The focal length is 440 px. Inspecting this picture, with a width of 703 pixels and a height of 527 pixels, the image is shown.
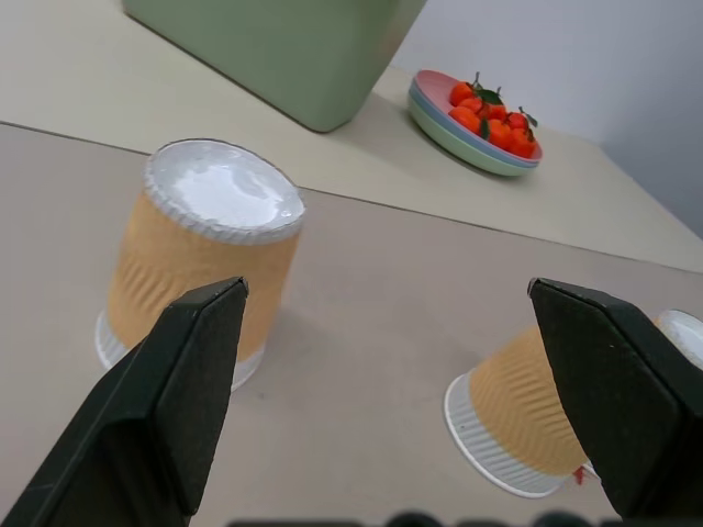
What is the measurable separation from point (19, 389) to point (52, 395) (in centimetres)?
1.0

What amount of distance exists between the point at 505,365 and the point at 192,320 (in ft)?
0.564

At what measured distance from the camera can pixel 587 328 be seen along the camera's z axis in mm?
81

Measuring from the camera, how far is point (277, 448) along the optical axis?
17.2 cm

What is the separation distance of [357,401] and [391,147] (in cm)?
30.6

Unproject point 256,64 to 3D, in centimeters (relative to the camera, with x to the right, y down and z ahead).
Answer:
(-8.7, -18.0, 38.4)

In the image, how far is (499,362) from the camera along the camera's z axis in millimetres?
214

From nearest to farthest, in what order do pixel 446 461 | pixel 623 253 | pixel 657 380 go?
pixel 657 380 < pixel 446 461 < pixel 623 253

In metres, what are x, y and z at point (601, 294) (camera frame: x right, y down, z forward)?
(0.047, 0.005, 0.083)

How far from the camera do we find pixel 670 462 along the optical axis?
63 mm

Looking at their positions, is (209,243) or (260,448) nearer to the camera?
(209,243)

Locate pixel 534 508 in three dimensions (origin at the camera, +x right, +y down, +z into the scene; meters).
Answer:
(0.083, 0.112, 0.198)

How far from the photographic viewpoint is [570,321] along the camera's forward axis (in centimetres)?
8.7

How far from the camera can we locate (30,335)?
0.162 metres

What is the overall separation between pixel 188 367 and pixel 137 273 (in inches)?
3.88

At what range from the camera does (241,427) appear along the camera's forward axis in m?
0.172

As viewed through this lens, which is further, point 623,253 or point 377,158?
point 623,253

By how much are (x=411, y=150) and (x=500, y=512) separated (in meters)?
0.358

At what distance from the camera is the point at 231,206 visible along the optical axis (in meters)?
0.143

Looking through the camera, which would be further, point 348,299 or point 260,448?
point 348,299

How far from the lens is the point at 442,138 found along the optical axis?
0.496 meters

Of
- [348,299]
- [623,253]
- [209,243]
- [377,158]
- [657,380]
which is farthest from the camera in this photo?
[623,253]

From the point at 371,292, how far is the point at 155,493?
0.678 ft
